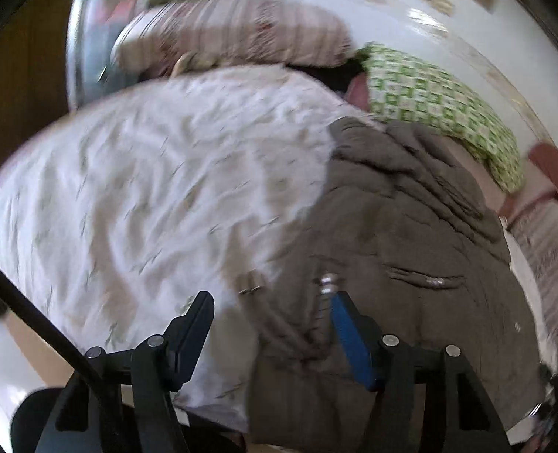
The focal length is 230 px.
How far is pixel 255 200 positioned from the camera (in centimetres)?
20.5

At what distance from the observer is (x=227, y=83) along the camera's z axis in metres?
0.500

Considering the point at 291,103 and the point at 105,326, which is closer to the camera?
the point at 105,326

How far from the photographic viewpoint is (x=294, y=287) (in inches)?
5.67

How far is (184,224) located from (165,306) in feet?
0.231

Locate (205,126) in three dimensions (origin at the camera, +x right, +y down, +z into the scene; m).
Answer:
(-0.110, -0.152, 0.307)

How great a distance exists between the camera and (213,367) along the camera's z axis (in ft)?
0.328

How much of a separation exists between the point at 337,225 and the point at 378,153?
0.627ft

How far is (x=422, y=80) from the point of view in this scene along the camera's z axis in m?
0.478

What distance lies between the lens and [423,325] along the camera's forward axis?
15.3cm

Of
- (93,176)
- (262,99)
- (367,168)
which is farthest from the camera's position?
(262,99)

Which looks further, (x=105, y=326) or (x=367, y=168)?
(x=367, y=168)

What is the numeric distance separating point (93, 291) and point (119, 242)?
1.81 inches

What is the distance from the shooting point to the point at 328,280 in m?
0.152

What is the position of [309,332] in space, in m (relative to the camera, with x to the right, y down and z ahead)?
(0.018, 0.061, 0.121)

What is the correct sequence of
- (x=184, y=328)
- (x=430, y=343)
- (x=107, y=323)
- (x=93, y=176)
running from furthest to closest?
(x=93, y=176)
(x=430, y=343)
(x=107, y=323)
(x=184, y=328)

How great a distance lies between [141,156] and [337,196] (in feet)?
0.721

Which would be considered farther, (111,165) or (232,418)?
(111,165)

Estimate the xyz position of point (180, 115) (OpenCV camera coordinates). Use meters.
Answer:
(-0.163, -0.189, 0.323)

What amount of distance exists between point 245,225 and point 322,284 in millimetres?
74

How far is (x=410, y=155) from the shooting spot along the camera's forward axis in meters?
0.314

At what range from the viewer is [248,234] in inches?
6.81

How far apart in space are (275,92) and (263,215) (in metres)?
0.483
